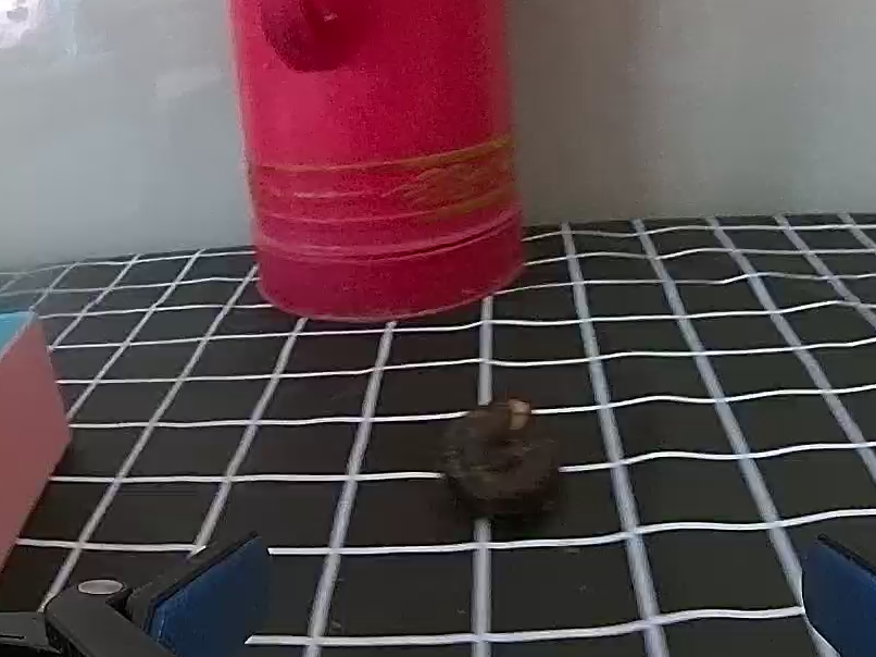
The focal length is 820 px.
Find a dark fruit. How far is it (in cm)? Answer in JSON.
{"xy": [500, 467], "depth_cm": 24.6}
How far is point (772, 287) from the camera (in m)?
0.402
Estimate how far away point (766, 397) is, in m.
0.310
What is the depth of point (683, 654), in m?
0.197
